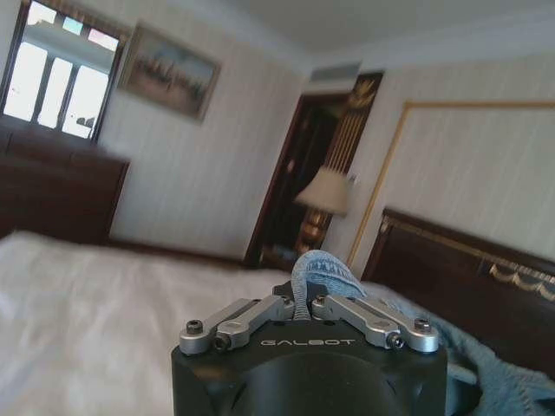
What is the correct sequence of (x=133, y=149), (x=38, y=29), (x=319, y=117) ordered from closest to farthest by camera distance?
(x=38, y=29) → (x=133, y=149) → (x=319, y=117)

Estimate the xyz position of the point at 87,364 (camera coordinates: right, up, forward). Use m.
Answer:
(-0.431, -0.344, 0.763)

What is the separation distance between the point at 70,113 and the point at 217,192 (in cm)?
152.0

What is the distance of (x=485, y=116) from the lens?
208.9 centimetres

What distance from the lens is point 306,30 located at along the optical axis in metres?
3.206

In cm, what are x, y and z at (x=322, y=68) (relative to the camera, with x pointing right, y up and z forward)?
(46.4, 153.0, 364.9)

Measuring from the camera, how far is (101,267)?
1.249 meters

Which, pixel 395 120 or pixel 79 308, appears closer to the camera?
pixel 79 308

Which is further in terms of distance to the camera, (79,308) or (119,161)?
(119,161)

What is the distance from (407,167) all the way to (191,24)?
2346 mm

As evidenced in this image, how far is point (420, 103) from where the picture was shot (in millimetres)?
2507

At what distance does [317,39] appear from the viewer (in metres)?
3.313

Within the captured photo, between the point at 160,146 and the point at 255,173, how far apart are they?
1.077 meters

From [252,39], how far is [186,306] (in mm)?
3099

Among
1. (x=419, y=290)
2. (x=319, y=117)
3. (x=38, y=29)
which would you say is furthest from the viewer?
(x=319, y=117)

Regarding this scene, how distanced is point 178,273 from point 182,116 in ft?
7.437

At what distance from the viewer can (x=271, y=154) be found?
12.935ft

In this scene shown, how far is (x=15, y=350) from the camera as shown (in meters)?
0.722

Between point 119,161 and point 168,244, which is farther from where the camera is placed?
point 168,244

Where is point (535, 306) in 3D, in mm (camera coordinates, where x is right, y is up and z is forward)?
(1238, -457, 1634)

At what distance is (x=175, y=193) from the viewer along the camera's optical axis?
11.481 feet

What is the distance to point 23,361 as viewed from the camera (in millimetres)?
703

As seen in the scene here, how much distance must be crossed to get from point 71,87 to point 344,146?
234.9cm
